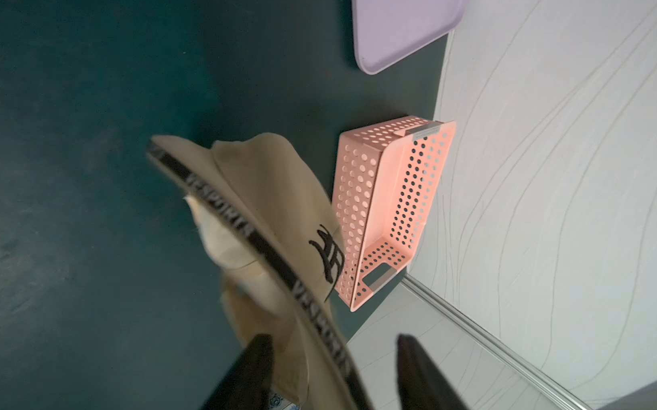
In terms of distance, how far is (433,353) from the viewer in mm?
799

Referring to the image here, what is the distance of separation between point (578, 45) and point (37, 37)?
0.573m

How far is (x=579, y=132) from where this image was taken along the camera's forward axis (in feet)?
1.354

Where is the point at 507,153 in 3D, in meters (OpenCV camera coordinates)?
(0.345, -0.094, 0.509)

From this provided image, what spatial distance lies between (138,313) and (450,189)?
62.7 cm

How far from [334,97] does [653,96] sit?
41.6 centimetres

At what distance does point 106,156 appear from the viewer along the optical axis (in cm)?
20.4

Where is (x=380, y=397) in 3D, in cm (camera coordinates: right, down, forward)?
(14.0, 48.4, 73.5)

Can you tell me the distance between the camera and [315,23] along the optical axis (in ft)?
0.901

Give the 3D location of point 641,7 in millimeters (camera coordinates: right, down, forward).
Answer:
(376, -222, 308)

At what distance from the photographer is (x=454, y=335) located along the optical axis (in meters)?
0.829

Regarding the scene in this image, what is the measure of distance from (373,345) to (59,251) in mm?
791

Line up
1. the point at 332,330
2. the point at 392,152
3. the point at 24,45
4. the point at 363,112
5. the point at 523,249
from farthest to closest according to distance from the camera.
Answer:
the point at 523,249
the point at 392,152
the point at 363,112
the point at 24,45
the point at 332,330

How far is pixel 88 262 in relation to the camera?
0.745 feet

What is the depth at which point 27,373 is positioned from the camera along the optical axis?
0.233 m

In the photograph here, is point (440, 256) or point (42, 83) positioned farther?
point (440, 256)

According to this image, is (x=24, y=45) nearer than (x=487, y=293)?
Yes

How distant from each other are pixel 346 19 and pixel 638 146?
0.443 meters

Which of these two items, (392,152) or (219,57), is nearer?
(219,57)

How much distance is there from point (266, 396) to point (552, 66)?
0.538 m

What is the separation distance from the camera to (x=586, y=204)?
0.453m

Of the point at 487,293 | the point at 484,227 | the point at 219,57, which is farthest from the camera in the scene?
the point at 487,293

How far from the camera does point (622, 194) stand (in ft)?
1.348
